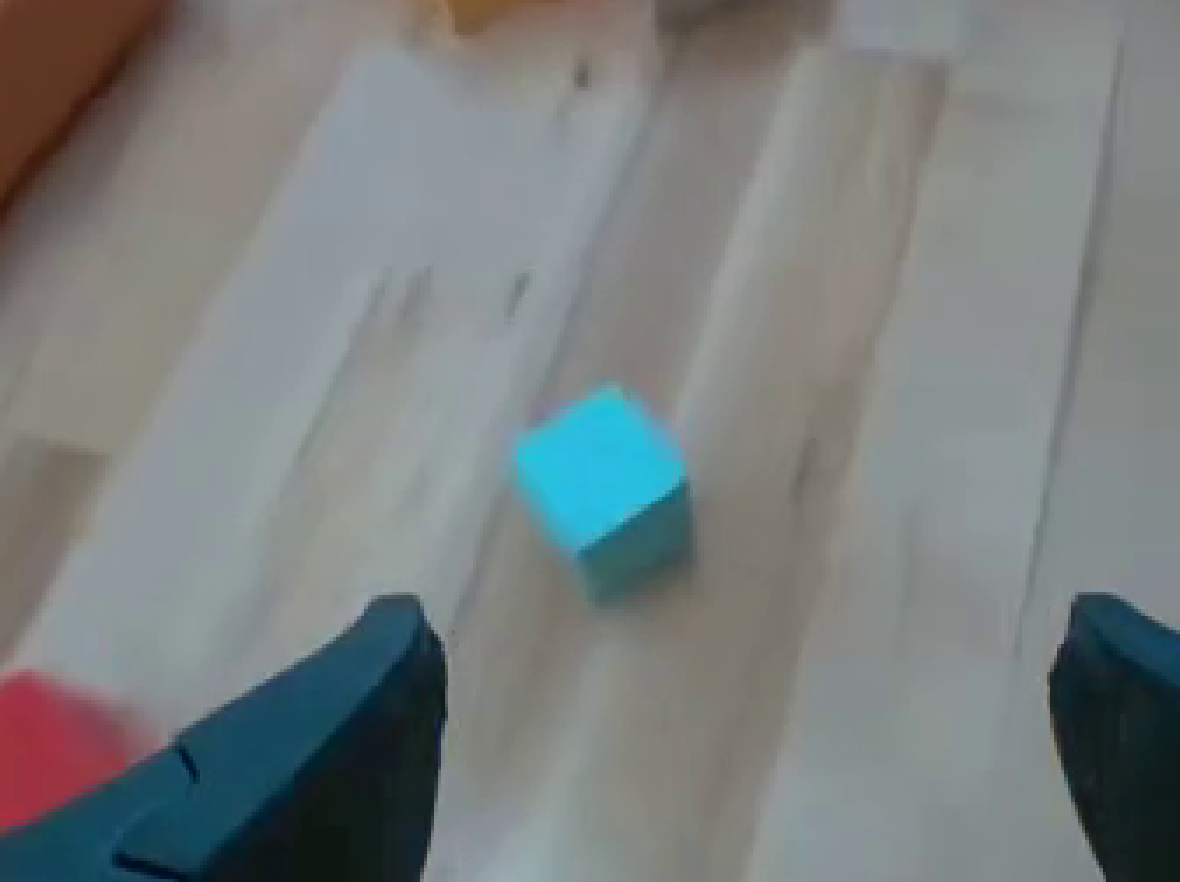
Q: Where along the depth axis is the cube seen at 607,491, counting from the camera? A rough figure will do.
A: 9 in
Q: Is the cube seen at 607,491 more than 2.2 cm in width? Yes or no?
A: yes
